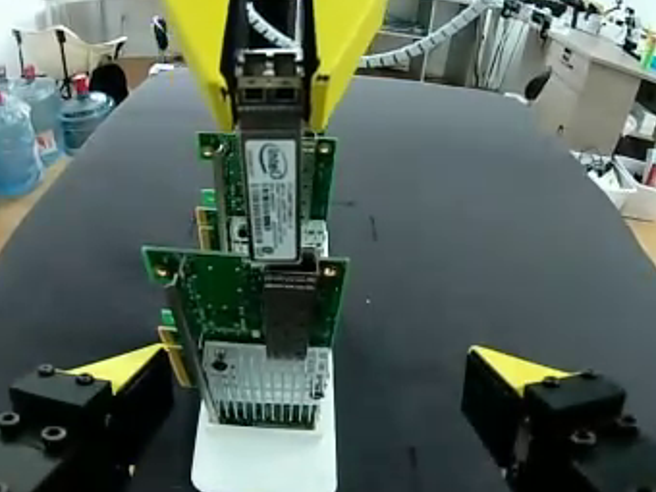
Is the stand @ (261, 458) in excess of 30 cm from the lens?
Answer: no
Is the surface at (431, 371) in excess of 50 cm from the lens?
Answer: no
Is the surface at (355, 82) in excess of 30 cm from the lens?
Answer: yes
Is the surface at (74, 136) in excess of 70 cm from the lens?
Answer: yes
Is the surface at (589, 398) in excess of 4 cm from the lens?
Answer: yes
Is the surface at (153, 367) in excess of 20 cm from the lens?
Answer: no
